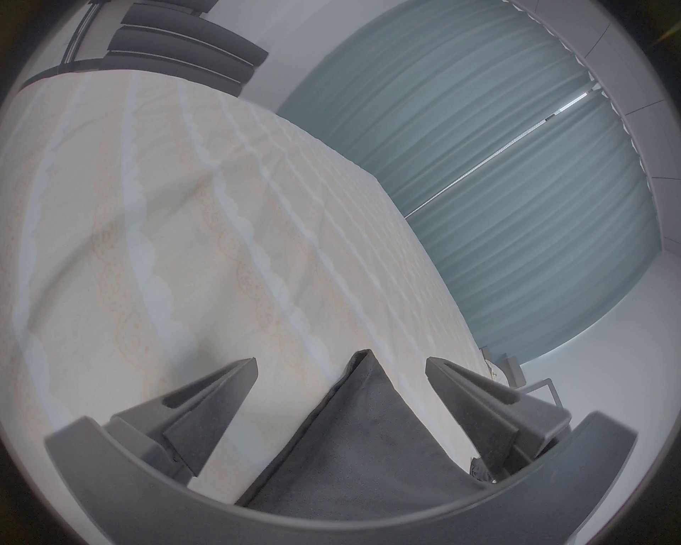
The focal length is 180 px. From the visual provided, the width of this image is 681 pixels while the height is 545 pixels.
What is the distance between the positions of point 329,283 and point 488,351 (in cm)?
180.6

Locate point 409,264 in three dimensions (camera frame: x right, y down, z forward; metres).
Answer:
(0.184, -0.020, 0.473)

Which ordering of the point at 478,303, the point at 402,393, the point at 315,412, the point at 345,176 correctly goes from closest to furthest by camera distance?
the point at 315,412 < the point at 402,393 < the point at 345,176 < the point at 478,303

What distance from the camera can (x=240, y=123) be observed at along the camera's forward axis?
0.689 ft

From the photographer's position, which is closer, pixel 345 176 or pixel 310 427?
pixel 310 427

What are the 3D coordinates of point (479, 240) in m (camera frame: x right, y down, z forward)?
(0.982, -0.222, 1.096)

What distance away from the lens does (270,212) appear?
0.168 metres

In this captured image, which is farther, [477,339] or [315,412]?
[477,339]

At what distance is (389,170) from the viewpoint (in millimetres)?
1232

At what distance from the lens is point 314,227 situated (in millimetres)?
214

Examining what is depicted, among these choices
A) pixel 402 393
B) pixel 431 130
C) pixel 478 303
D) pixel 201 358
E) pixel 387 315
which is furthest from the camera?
pixel 478 303

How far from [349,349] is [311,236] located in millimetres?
123

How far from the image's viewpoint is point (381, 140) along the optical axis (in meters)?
1.182

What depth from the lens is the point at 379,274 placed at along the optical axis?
11.21 inches

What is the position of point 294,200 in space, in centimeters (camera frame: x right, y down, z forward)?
(-5.5, -8.8, 21.4)

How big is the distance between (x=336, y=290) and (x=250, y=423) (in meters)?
0.134

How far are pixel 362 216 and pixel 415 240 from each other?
1.870ft

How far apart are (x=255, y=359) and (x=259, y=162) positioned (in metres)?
0.222

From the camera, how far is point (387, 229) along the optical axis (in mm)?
484

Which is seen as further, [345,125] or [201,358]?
[345,125]

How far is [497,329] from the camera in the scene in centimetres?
118.5

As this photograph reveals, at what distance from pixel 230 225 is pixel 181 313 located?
76 mm

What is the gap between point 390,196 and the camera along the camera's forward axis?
1290 millimetres
